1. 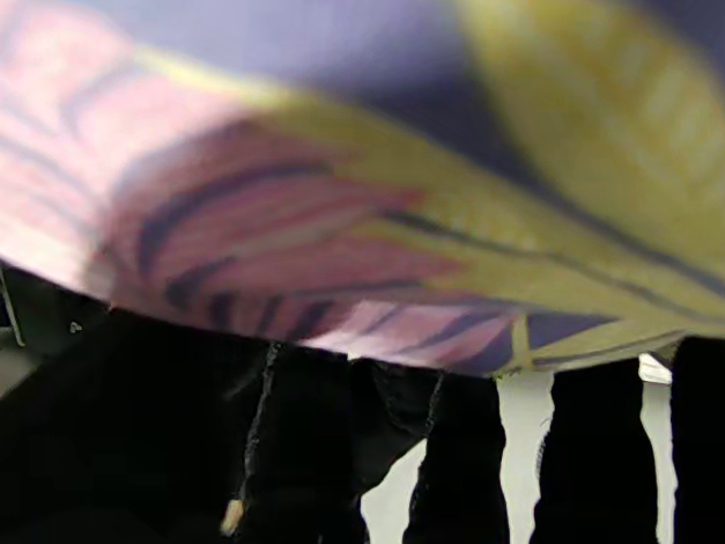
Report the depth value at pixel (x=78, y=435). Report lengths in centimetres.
6.5 cm.
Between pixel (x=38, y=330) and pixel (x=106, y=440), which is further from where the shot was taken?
Pixel (x=38, y=330).
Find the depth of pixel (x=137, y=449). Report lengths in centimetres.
6.6 cm.
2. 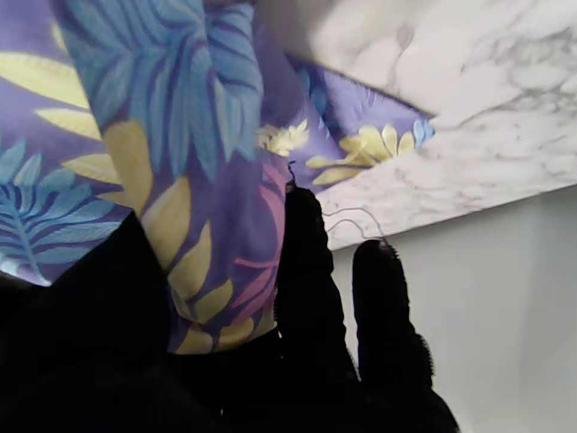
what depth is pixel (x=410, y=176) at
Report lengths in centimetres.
32.5 cm.
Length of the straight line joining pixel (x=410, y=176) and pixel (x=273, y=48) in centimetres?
21.5 cm.
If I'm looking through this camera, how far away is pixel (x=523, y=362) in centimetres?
39.6 cm.
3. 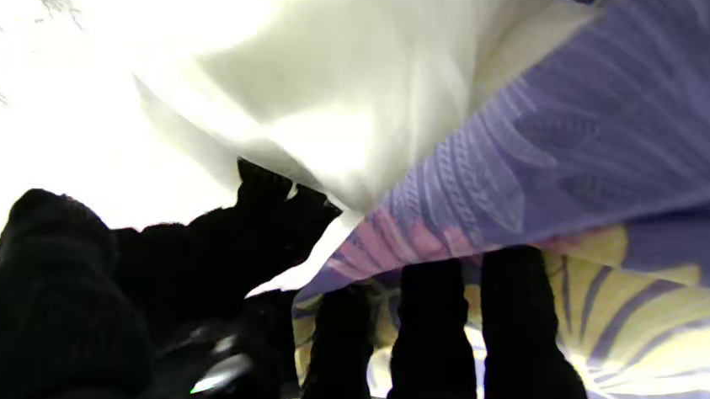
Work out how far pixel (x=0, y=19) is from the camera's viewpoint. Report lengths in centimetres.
33.0 cm.
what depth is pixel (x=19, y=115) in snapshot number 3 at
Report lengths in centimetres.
41.6 cm.
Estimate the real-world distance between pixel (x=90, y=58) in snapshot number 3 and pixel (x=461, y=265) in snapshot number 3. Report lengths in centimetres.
32.2 cm.
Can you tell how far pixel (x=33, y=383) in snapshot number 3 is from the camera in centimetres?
5.2 cm.
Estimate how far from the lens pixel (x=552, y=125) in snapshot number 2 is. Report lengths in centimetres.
25.2 cm.
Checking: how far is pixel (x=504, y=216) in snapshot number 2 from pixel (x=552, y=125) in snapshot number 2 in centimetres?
23.4 cm.
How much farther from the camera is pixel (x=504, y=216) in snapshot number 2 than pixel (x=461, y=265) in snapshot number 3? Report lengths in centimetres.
32.6 cm.
